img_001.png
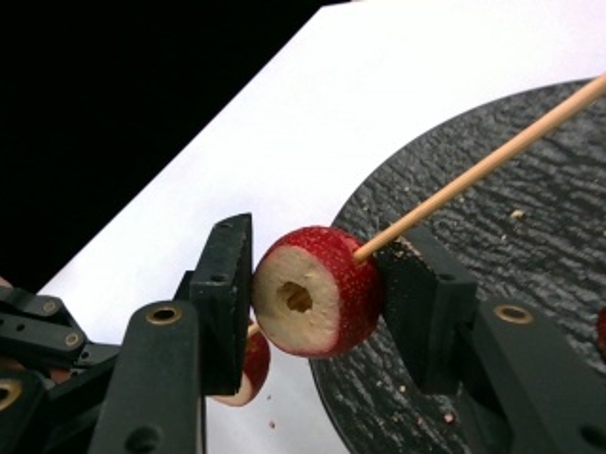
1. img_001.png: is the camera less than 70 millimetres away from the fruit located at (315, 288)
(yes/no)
No.
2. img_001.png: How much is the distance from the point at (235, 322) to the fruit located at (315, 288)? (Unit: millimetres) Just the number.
21
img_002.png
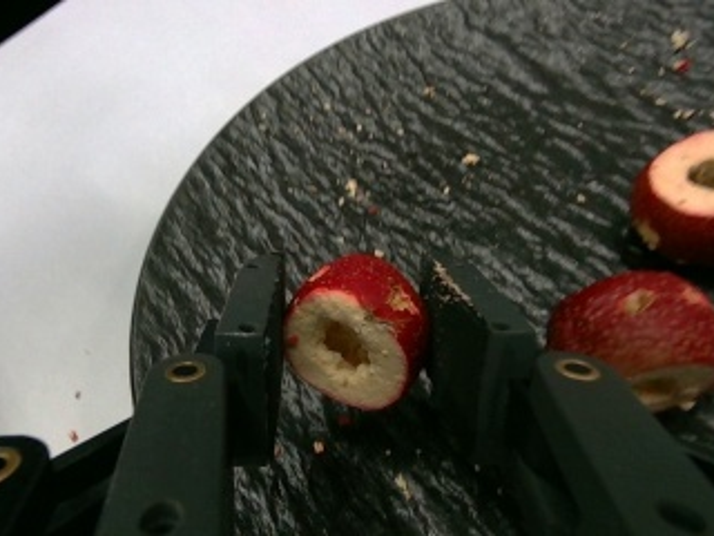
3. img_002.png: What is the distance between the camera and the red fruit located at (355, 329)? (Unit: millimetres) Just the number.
85
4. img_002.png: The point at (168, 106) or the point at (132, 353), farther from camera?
point at (168, 106)
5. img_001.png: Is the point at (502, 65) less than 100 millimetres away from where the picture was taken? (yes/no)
No.
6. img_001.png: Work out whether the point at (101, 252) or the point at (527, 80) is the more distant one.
point at (101, 252)
